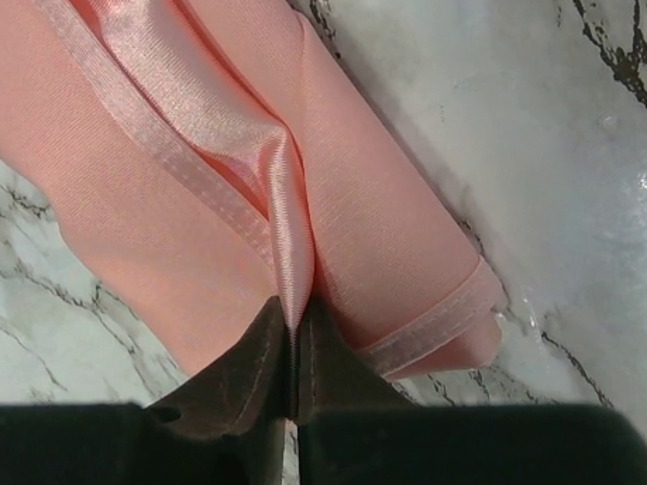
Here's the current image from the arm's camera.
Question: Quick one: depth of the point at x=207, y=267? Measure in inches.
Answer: Roughly 6 in.

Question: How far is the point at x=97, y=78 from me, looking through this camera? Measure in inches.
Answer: I'd estimate 5 in.

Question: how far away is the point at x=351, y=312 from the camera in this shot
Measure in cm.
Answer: The camera is 13 cm from the point at x=351, y=312.

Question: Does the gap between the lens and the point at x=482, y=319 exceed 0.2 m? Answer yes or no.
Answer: no

